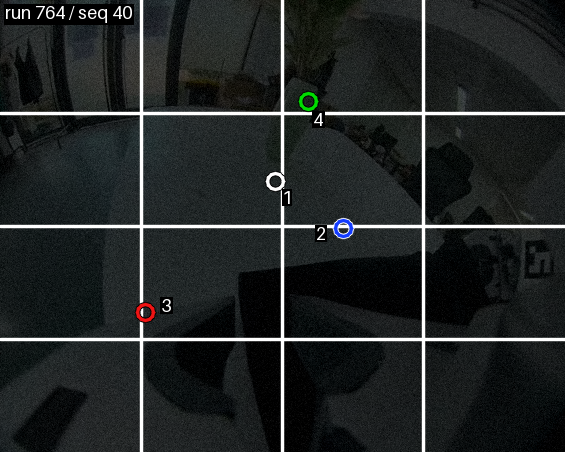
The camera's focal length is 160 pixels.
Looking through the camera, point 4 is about 184 millimeters away.
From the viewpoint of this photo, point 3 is 80 millimeters away.
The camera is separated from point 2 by 217 millimeters.
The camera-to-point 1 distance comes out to 223 millimeters.
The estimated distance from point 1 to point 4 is 126 millimeters.
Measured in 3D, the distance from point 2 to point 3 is 237 millimeters.
